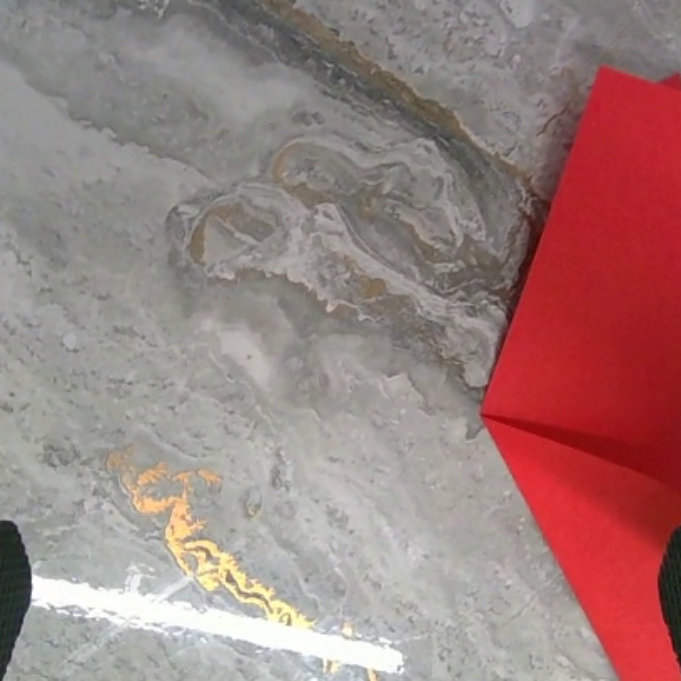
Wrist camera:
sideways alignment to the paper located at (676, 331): 9.4 cm to the right
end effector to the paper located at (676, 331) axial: 9.5 cm
